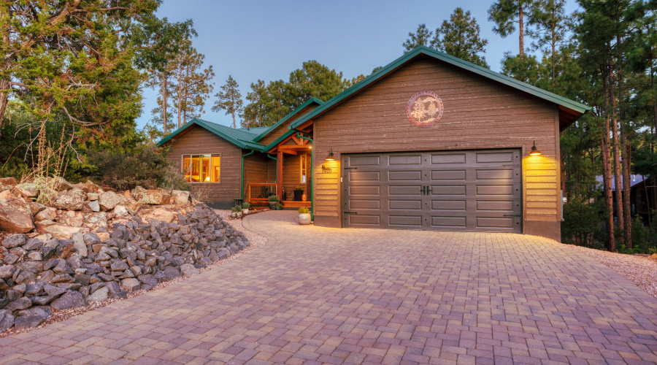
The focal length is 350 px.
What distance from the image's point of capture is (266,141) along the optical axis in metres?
19.8

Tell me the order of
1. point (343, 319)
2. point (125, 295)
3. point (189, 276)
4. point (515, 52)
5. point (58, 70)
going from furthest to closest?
point (515, 52) → point (58, 70) → point (189, 276) → point (125, 295) → point (343, 319)

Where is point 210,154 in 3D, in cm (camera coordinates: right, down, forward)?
(-582, -139, 1739)

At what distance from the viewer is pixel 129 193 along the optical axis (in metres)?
6.75

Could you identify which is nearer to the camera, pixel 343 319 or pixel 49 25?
pixel 343 319

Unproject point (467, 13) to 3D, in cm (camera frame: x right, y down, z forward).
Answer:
(1023, -1243, 2592)

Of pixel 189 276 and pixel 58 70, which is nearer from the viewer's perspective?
pixel 189 276

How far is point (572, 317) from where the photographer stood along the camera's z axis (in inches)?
135

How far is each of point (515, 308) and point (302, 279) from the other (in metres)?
2.59

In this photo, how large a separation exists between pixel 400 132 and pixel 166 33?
10.2 metres

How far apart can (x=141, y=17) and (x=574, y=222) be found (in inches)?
692

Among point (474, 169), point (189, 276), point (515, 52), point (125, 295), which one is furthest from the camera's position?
point (515, 52)

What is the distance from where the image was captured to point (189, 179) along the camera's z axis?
1747 cm

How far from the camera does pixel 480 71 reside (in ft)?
30.6

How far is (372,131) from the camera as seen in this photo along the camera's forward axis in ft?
34.6

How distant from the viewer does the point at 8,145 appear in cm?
702

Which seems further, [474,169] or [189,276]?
[474,169]

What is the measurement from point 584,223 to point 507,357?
1492 centimetres

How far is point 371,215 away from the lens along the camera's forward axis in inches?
420

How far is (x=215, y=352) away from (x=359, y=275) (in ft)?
9.02

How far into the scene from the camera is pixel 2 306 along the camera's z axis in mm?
3270

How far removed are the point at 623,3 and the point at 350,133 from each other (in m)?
11.8

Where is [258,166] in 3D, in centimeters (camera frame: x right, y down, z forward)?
(-367, -86, 1856)
